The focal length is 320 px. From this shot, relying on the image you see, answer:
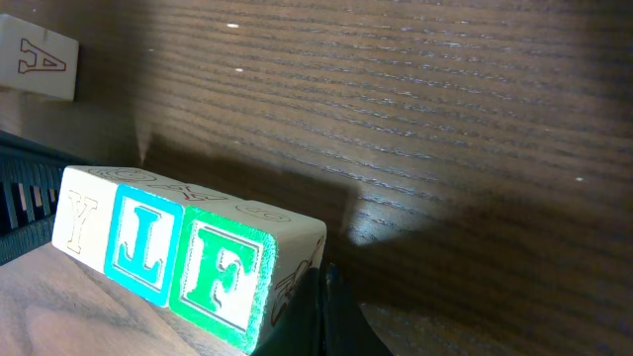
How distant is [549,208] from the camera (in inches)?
2.99

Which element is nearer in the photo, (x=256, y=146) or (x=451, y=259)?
(x=451, y=259)

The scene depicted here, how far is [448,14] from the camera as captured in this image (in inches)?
3.42

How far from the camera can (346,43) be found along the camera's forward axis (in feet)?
0.326

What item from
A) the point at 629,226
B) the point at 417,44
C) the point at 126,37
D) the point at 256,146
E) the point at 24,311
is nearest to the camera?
the point at 629,226

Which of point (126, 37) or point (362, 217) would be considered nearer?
point (362, 217)

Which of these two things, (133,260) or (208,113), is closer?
(133,260)

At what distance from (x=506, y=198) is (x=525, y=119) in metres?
0.020

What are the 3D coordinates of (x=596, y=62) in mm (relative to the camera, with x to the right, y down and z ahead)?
(65, -26, 73)

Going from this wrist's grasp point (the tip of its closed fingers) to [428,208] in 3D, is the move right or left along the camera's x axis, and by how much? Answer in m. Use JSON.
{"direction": "right", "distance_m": 0.032}

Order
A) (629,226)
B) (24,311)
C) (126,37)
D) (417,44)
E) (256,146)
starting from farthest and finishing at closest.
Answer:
(24,311) > (126,37) > (256,146) > (417,44) > (629,226)

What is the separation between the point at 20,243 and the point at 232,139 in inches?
3.43

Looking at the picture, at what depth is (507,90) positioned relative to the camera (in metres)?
0.080

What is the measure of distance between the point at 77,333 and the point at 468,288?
0.575 feet

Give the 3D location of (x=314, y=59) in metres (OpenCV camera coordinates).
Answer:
(0.000, -0.038, 0.104)

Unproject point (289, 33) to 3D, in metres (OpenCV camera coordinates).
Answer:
(-0.008, -0.049, 0.108)

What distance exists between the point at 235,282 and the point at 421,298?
0.050m

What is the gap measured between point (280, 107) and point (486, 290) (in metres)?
0.081

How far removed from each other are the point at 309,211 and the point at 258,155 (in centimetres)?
2.7

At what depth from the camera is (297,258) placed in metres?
0.083

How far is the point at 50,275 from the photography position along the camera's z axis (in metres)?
0.164

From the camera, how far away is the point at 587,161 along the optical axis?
0.240ft

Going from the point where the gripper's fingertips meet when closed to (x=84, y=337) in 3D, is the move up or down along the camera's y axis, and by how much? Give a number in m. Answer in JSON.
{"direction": "down", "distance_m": 0.042}

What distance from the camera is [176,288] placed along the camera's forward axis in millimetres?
85

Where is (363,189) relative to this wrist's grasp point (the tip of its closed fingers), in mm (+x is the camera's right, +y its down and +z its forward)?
(15, -31, 1)

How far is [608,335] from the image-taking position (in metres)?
0.071

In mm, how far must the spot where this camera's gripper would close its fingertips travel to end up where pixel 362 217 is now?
27
